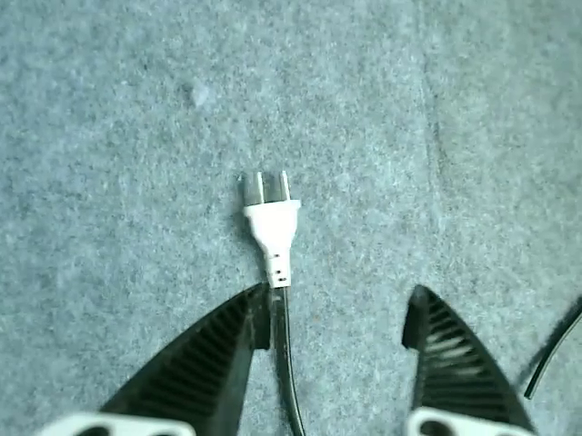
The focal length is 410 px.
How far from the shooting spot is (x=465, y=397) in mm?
82

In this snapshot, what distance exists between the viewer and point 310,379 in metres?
0.191

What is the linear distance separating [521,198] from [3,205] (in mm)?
246

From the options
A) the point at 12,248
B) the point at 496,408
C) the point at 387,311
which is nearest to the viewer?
the point at 496,408

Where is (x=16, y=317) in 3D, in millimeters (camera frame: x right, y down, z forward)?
(-115, 40, 166)

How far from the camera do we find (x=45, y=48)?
17.6cm

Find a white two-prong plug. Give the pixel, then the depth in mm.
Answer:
(271, 221), 179 mm

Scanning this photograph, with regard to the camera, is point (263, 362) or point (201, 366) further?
point (263, 362)

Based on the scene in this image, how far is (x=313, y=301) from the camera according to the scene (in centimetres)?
19.3

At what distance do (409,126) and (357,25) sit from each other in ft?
0.186

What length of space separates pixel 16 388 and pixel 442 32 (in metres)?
0.258

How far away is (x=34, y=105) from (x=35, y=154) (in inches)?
0.83

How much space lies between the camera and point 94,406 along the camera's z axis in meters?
0.172

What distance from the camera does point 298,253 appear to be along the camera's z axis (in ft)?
0.633

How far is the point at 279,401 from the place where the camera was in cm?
18.8

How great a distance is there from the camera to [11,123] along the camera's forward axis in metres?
0.171

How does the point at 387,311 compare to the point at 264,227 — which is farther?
the point at 387,311

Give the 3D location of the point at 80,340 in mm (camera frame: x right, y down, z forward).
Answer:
(-92, 50, 172)
